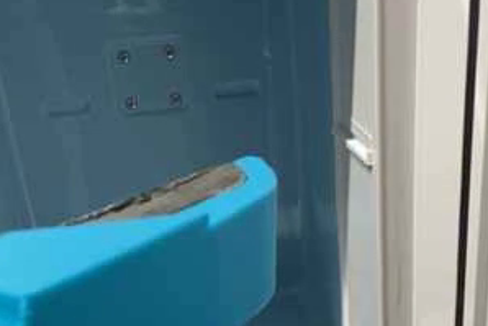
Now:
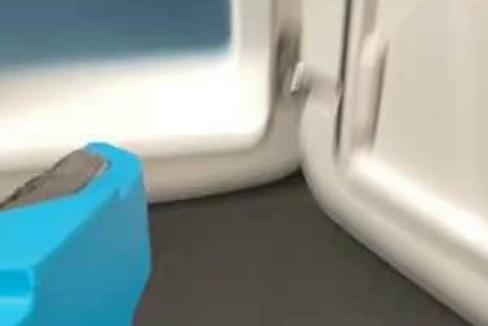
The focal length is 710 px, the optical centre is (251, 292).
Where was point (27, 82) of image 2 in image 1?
out of view
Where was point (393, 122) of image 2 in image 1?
out of view
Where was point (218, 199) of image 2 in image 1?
out of view
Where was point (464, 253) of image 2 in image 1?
out of view
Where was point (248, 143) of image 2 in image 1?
out of view
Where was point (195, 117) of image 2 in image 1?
out of view
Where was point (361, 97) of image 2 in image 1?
out of view
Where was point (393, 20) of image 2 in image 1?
out of view
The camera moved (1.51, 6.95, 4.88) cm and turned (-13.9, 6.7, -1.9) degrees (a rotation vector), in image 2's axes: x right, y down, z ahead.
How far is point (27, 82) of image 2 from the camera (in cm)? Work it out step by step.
Match in image 1: out of view, so can't triangulate
Depth by eye ≈ 37.7 cm
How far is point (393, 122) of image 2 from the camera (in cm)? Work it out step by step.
Match in image 1: out of view, so can't triangulate
Depth by eye ≈ 27.5 cm
